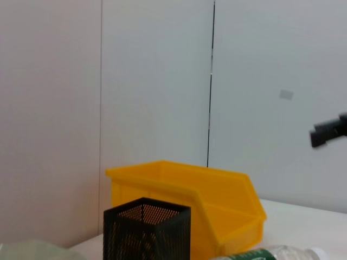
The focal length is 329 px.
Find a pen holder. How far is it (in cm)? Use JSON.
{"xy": [147, 227], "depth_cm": 32.4}
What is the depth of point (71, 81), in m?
0.522
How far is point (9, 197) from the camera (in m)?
0.446
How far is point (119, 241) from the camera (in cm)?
34.5
